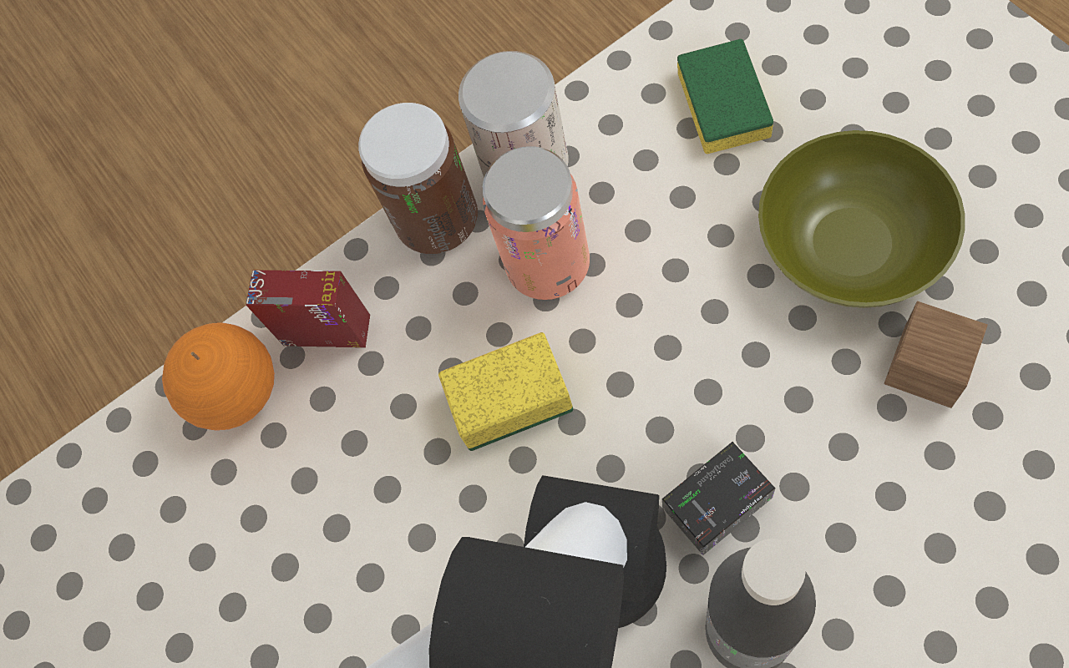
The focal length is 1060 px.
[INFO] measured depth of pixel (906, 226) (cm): 82.7
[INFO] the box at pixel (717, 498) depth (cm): 74.2
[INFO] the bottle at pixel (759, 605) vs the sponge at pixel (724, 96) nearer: bottle
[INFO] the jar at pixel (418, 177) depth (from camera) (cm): 77.4
